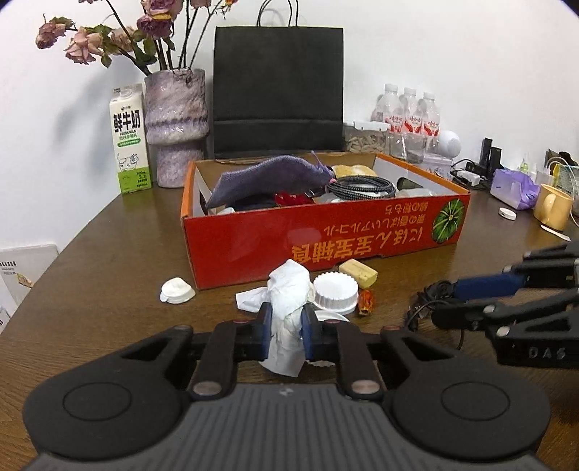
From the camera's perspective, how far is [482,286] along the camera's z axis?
5.97 inches

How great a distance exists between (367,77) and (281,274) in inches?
24.61

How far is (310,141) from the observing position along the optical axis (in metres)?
0.521

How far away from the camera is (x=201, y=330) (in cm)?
19.5

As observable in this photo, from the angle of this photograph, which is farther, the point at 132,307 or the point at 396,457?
the point at 132,307

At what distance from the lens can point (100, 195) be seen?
602 mm

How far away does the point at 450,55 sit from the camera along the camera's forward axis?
54.1 cm

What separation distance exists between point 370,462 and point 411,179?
0.425 meters

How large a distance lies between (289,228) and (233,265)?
0.193ft

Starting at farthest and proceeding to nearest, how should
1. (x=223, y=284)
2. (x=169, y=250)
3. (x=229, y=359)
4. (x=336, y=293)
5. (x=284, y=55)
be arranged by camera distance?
(x=284, y=55)
(x=169, y=250)
(x=223, y=284)
(x=336, y=293)
(x=229, y=359)

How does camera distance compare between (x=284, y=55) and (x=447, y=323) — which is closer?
(x=447, y=323)

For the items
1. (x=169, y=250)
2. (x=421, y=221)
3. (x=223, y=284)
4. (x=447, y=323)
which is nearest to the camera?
(x=447, y=323)

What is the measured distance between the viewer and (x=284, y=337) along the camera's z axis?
13.7 centimetres

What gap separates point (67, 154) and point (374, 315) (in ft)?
2.631

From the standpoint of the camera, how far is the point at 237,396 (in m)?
0.056

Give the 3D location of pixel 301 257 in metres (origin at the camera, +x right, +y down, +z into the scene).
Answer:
(0.013, 0.014, 0.249)

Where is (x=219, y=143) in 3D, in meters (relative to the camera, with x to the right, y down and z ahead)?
(-0.134, -0.195, 0.495)

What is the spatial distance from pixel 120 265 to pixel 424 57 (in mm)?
833

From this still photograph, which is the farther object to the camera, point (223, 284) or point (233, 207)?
point (233, 207)

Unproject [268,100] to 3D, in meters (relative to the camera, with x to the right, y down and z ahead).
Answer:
(-0.037, -0.276, 0.475)

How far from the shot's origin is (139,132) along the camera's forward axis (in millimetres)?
472

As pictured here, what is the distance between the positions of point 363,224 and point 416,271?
8.3cm

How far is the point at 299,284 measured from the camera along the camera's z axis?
0.159 m
